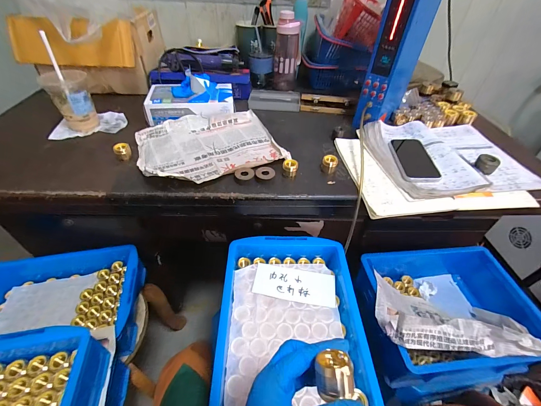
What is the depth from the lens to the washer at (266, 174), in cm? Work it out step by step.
Edge pixels: (255, 173), (275, 173)
True size across the view ≈ 4.3 cm
Size in the image = 275 − 255 = 20 px
Focal length ≈ 260 px
Depth = focal length × true size / size in the image = 260 × 4.3 / 20 = 55.9 cm
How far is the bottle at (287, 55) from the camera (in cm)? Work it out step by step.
Edge pixels: (290, 10), (285, 90)
True size across the view ≈ 25.5 cm
Size in the image = √((290 − 285)² + (90 − 10)²) = 80 px
Depth = focal length × true size / size in the image = 260 × 25.5 / 80 = 82.9 cm
